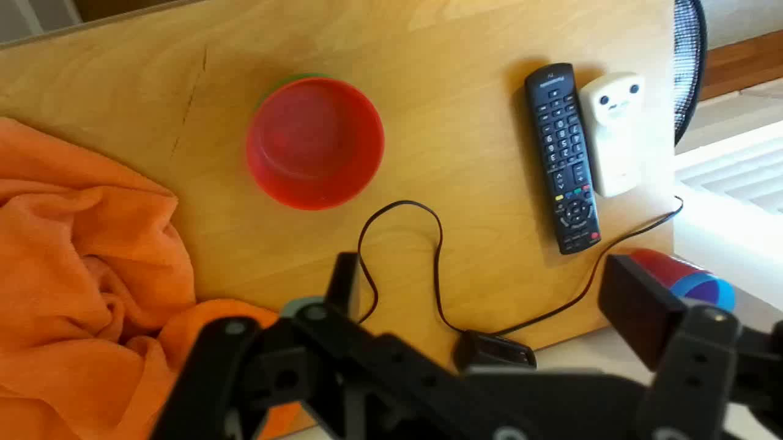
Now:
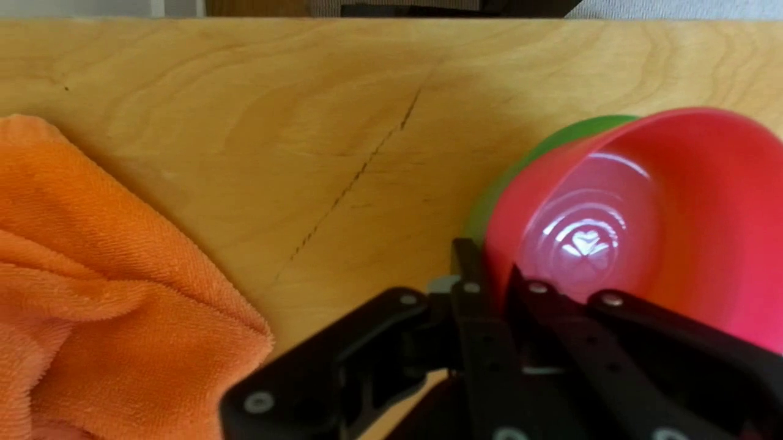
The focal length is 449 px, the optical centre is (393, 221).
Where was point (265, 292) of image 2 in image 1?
[165, 176]
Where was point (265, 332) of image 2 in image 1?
[171, 195]
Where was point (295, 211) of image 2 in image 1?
[163, 131]
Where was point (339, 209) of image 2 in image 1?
[187, 123]
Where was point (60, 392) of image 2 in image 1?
[82, 242]
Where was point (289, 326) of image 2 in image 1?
[184, 190]
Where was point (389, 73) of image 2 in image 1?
[184, 41]
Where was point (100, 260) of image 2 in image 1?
[71, 181]
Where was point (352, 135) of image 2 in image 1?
[177, 81]
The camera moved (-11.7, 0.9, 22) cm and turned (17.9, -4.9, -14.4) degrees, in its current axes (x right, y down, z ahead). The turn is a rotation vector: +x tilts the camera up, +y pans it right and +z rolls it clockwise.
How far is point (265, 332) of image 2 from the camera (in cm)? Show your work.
Match in image 1: (171, 195)
Lens distortion: small
Without the rotation = (171, 195) rotated by (-17.9, 4.9, 14.4) degrees = (210, 285)
Disparity in x = 210 - 265 = -55 px
Pixels from centre = 210 - 393 = -183 px
Depth = (focal length × move right - pixels from centre × move ahead) / disparity = (449 × (-11.7) - (-183) × 22) / (-55) = (-5253.3 - (-4026)) / (-55) = -1227.3 / (-55) = 22.3 cm
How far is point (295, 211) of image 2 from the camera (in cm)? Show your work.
Match in image 1: (163, 131)
Lens distortion: small
Without the rotation = (163, 131) rotated by (-17.9, 4.9, 14.4) degrees = (226, 226)
Disparity in x = 226 - 295 = -69 px
Pixels from centre = 226 - 393 = -167 px
Depth = (focal length × move right - pixels from centre × move ahead) / disparity = (449 × (-11.7) - (-167) × 22) / (-69) = (-5253.3 - (-3674)) / (-69) = -1579.3 / (-69) = 22.9 cm
